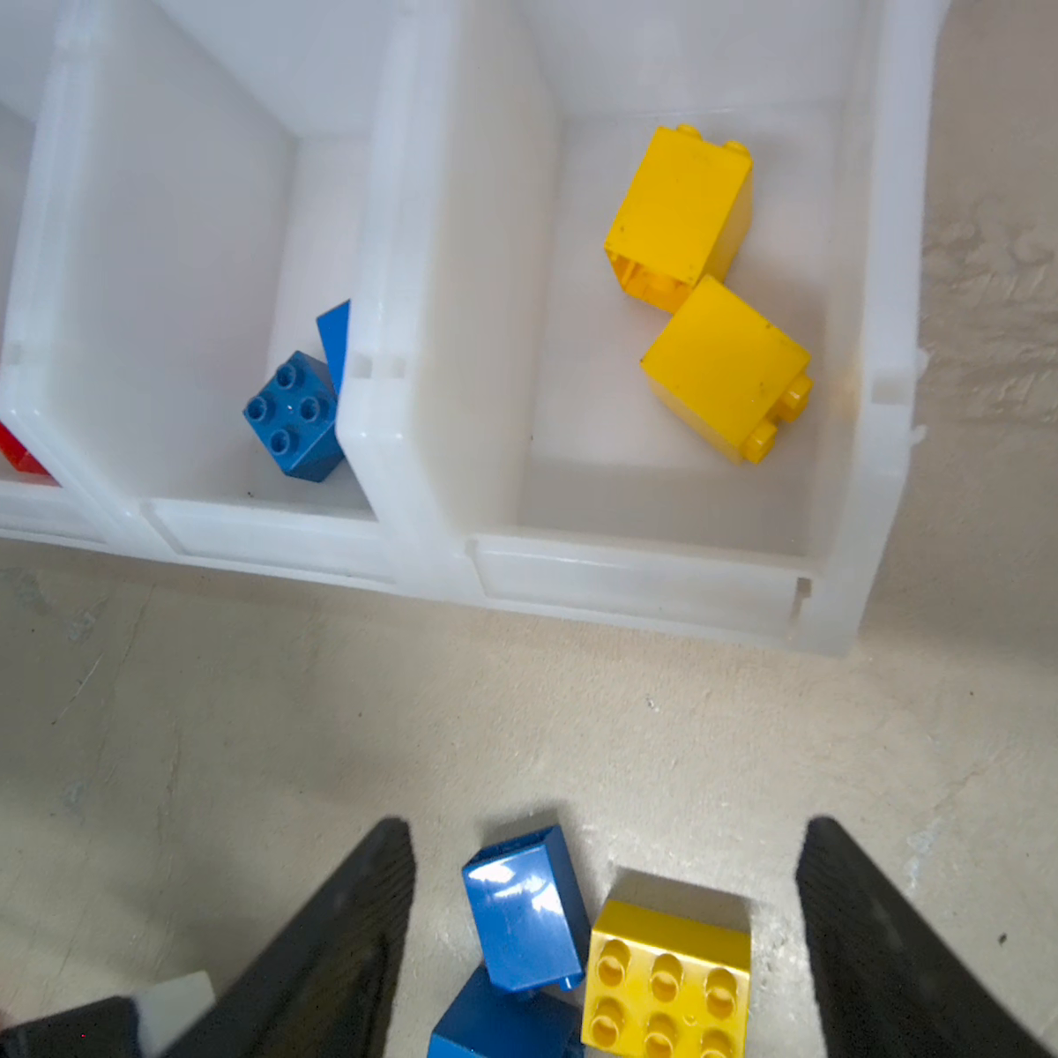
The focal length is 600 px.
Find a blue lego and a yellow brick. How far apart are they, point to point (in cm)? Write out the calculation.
Blue lego: pixel (519, 875), depth: about 19.5 cm
Yellow brick: pixel (666, 967), depth: about 17.7 cm
Offset in the image plane: about 4.8 cm
Depth offset = 19.5 - 17.7 = 1.8 cm
Straight-line distance = sqrt(offset in the image plane^2 + depth offset^2) = sqrt(4.8^2 + 1.8^2) = 5.1 cm
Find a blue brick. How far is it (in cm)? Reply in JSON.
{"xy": [290, 413], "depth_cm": 22.0}
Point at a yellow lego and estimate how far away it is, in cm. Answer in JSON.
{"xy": [725, 368], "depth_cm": 17.1}
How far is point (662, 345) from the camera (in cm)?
17.6
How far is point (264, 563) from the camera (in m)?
0.20
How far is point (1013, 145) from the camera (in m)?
0.19
